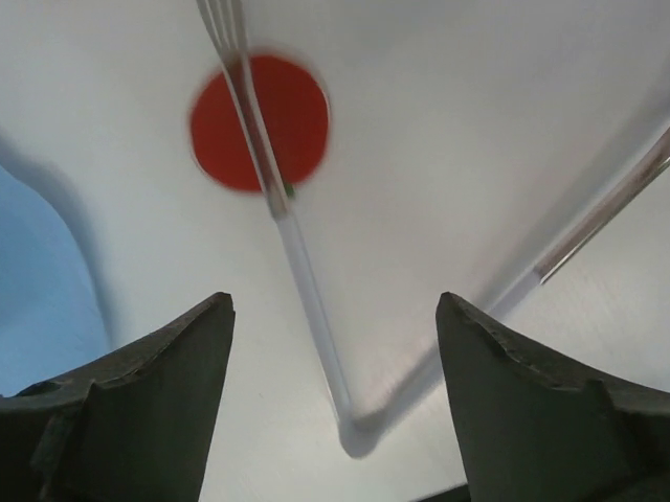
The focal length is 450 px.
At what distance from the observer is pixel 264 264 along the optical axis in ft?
0.89

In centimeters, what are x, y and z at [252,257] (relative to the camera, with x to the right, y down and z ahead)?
(-4.9, 0.4, 27.3)

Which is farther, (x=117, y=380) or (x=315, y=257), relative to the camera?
(x=315, y=257)

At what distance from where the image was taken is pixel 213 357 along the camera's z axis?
0.12 m

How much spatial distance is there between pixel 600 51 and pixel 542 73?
25 mm

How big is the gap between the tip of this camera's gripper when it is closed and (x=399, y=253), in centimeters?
10.6

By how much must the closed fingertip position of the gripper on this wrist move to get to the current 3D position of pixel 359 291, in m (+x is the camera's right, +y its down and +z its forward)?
(0.014, 0.006, 0.110)

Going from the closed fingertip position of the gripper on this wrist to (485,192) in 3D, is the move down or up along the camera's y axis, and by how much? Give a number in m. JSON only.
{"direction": "up", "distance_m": 0.047}

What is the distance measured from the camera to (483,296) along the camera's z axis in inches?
9.51

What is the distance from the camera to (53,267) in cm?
31.1

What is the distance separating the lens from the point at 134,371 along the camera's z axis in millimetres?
83

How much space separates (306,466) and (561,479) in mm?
261

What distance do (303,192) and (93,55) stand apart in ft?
0.50

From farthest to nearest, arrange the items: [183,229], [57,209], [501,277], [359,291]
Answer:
[57,209], [183,229], [359,291], [501,277]

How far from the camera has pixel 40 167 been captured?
11.77 inches

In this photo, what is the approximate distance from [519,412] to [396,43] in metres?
0.20

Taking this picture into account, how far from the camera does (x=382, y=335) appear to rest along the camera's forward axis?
26.2 centimetres

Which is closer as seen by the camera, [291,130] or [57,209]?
[291,130]

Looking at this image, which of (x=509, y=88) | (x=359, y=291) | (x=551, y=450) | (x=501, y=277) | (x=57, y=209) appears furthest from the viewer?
(x=57, y=209)

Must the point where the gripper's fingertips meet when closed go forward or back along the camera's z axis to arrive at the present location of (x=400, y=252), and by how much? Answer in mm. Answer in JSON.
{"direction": "forward", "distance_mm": 98}

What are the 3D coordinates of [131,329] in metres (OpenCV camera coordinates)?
(-0.140, 0.054, 0.310)

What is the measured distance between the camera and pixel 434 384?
0.26 m

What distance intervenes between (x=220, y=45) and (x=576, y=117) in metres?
0.19

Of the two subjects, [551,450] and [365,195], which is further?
[365,195]

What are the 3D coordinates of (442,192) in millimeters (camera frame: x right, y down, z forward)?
(56, -30, 235)

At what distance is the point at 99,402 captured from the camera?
66 millimetres

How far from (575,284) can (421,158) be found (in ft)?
0.33
